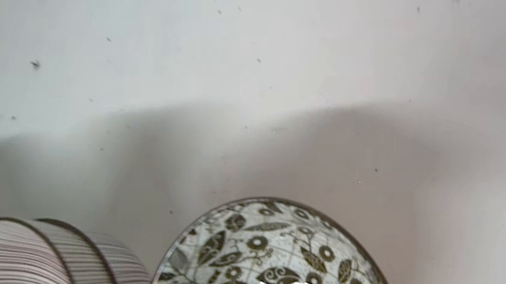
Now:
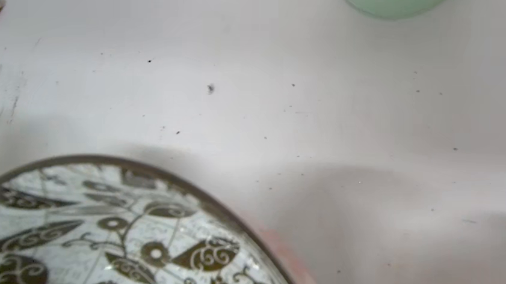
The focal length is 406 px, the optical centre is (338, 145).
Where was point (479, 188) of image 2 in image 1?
[284, 92]
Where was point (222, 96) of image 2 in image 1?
[47, 69]
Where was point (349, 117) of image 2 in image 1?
[161, 56]
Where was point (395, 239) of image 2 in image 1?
[216, 165]
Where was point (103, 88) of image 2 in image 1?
out of view
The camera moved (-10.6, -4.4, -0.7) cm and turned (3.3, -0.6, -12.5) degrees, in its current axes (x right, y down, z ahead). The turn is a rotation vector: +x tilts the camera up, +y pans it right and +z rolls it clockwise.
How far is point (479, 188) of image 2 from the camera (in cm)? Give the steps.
In image 1: (284, 92)
Lens distortion: small
Without the rotation = (284, 92) rotated by (-3.3, 0.6, 12.5) degrees = (299, 106)
Parallax in x = 299 - 479 = -180 px
Pixels from centre = 299 - 338 = -39 px
Depth = (focal length * move right - pixels from centre * move ahead) / parallax = (406 * (-10.6) - (-39) * (-0.7)) / (-180) = (-4303.6 - 27.3) / (-180) = -4330.9 / (-180) = 24.1 cm
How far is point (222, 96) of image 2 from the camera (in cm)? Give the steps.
In image 1: (47, 69)
Lens distortion: small
Without the rotation = (47, 69) rotated by (-3.3, 0.6, 12.5) degrees = (77, 34)
Parallax in x = 77 - 222 = -145 px
Pixels from centre = 77 - 338 = -261 px
Depth = (focal length * move right - pixels from centre * move ahead) / parallax = (406 * (-10.6) - (-261) * (-0.7)) / (-145) = (-4303.6 - 182.7) / (-145) = -4486.3 / (-145) = 30.9 cm
